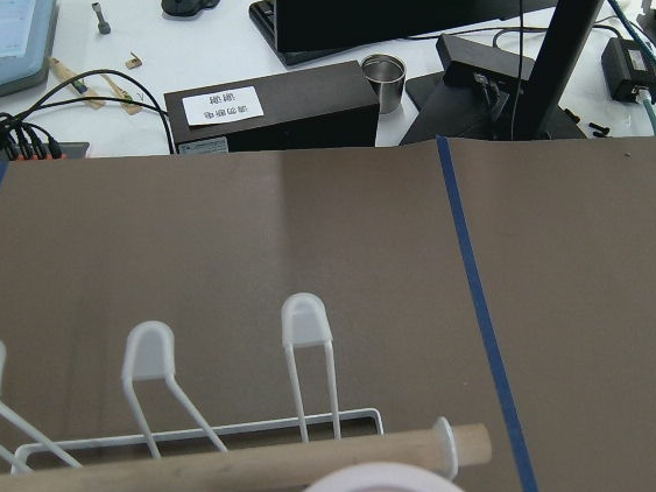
What's the distance to the surface at (x=622, y=423) from the camera position in cm?
About 36 cm
What's the camera's distance to the surface at (x=647, y=283) in cm?
About 43 cm
Compute the depth of the surface at (x=620, y=56) in camera coordinates. Use cm.
About 70 cm
Hey, which is nearer the camera, the surface at (x=170, y=36) or the surface at (x=54, y=202)?
The surface at (x=54, y=202)
What distance is the surface at (x=14, y=204) from the camera at in cm?
About 46 cm
How far does the surface at (x=386, y=323) lie from the point of view of this shot in cm?
About 40 cm
